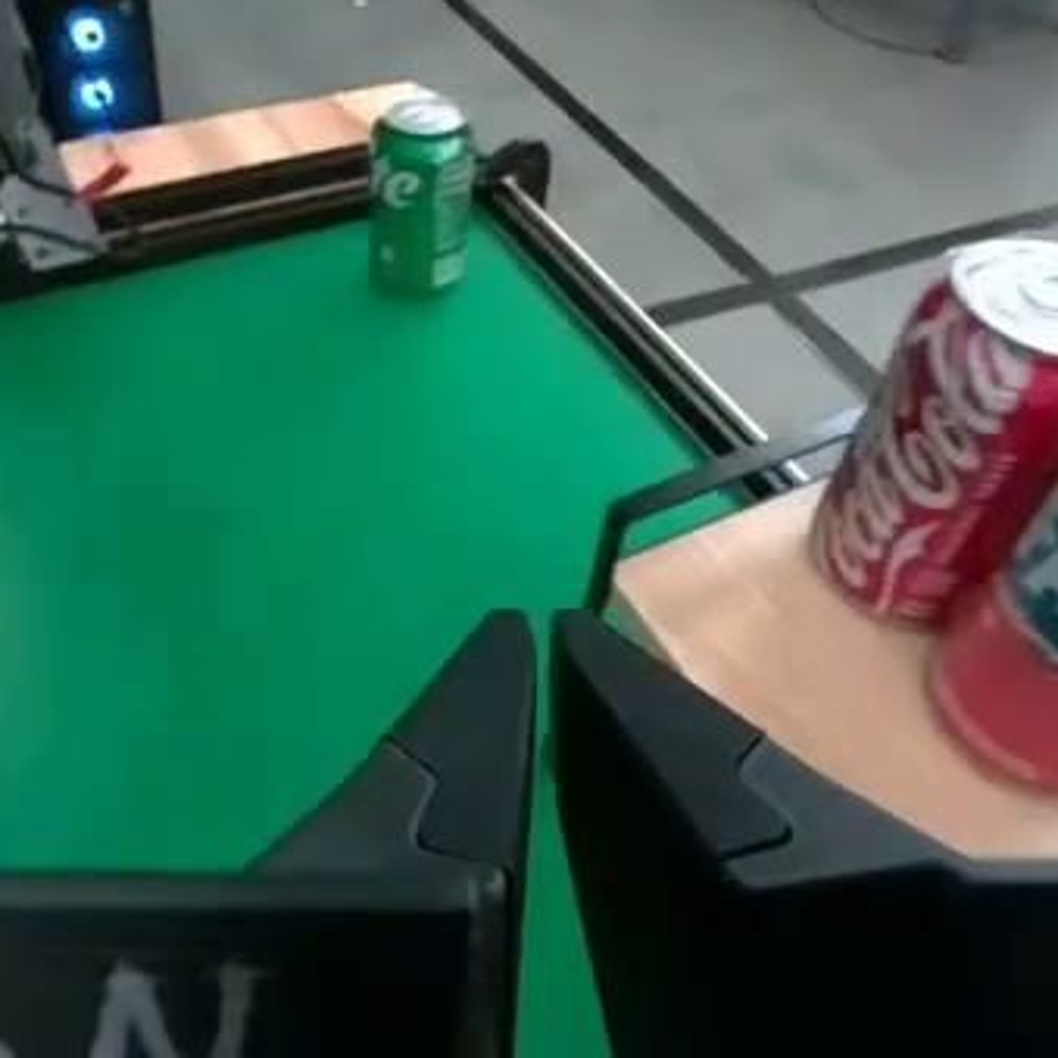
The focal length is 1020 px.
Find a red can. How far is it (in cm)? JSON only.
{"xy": [1018, 357], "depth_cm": 27.0}
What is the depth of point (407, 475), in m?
0.583
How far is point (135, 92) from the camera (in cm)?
195.4
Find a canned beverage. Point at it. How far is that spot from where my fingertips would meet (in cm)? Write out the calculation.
Where the fingertips would meet: at (560, 658), depth ~ 10.9 cm
Canned beverage: at (422, 142), depth ~ 61.0 cm
Forward = object depth - fingertip depth = 61.0 - 10.9 = 50.1 cm
Right of the fingertips ~ -3.4 cm
Down from the fingertips ~ -22.5 cm
Distance = sqrt(forward**2 + right**2 + down**2) = sqrt(50.1**2 + (-3.4)**2 + (-22.5)**2) = 55.0 cm
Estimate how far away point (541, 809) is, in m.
0.450
